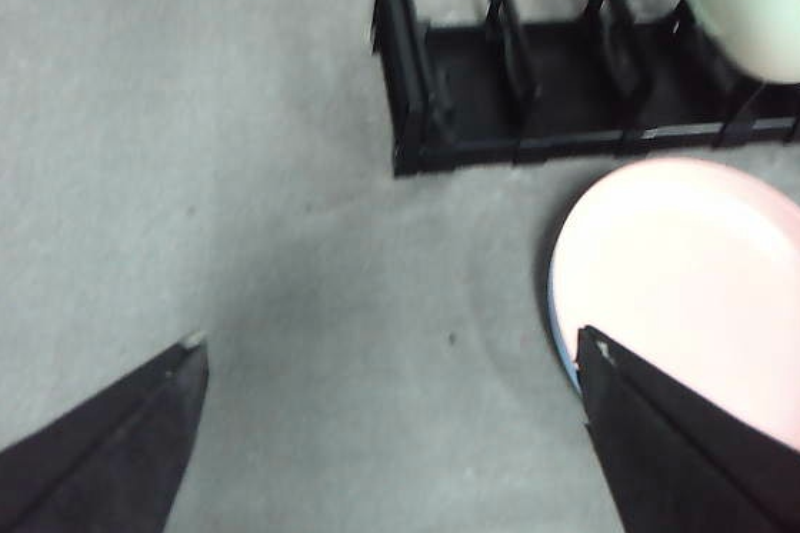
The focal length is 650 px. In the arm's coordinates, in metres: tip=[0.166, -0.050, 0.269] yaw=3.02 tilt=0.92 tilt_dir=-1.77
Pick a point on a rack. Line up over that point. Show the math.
Rack: pixel (569, 86)
Going straight down, the gripper lands at: (348, 509)
Offset right in the picture ~ 0.150 m
Offset up in the picture ~ 0.276 m
Picture right, in the arm's axes = (cos(yaw), sin(yaw)) = (cos(3.02), sin(3.02)) = (-0.993, 0.121)
Picture up, in the arm's axes = (-sin(yaw), cos(yaw)) = (-0.121, -0.993)
Move = offset right * picture right + offset up * picture up = 0.150 * (-0.993, 0.121) + 0.276 * (-0.121, -0.993) = (-0.182, -0.256) m
Goal = tip + move = (0.166, -0.050) + (-0.182, -0.256) = (-0.016, -0.306) m
Distance to move = sqrt((-0.182)**2 + (-0.256)**2) = 0.314 m
Lined up before moving (within 0.02 m)? 0.314 >= 0.02, so no
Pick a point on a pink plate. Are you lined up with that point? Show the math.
Pink plate: pixel (712, 280)
Going straight down, the gripper lands at: (348, 509)
Offset right in the picture ~ 0.228 m
Offset up in the picture ~ 0.135 m
Picture right, in the arm's axes = (cos(yaw), sin(yaw)) = (cos(3.02), sin(3.02)) = (-0.993, 0.121)
Picture up, in the arm's axes = (-sin(yaw), cos(yaw)) = (-0.121, -0.993)
Move = offset right * picture right + offset up * picture up = 0.228 * (-0.993, 0.121) + 0.135 * (-0.121, -0.993) = (-0.243, -0.106) m
Goal = tip + move = (0.166, -0.050) + (-0.243, -0.106) = (-0.077, -0.156) m
Distance to move = sqrt((-0.243)**2 + (-0.106)**2) = 0.265 m
Lined up (within 0.02 m)? 0.265 >= 0.02, so no
